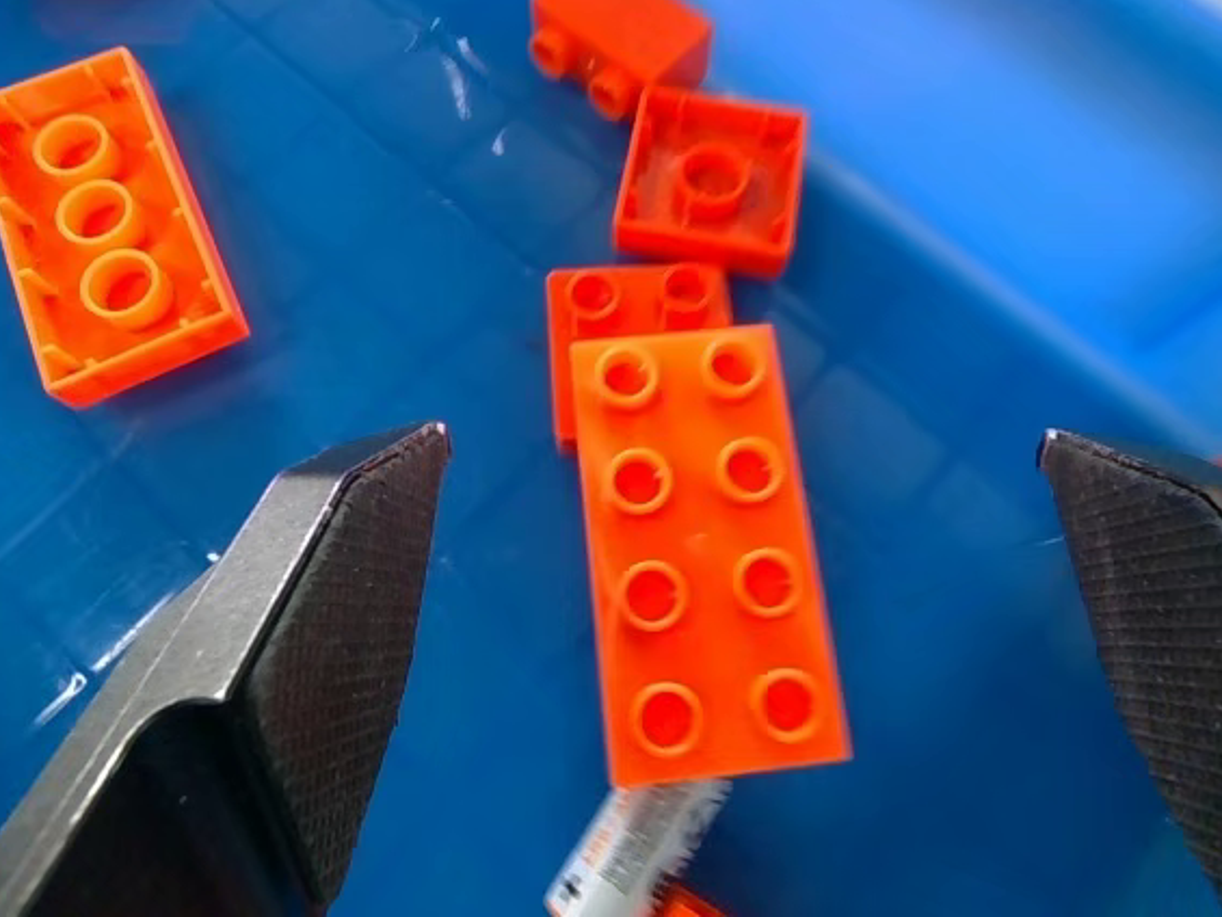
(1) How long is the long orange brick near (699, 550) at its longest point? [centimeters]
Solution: 6.2 cm
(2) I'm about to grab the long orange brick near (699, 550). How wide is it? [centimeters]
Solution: 3.1 cm
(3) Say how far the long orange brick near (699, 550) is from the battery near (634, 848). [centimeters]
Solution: 4.2 cm
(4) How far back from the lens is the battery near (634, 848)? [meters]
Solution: 0.117 m
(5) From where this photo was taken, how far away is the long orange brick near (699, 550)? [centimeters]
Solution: 11.8 cm
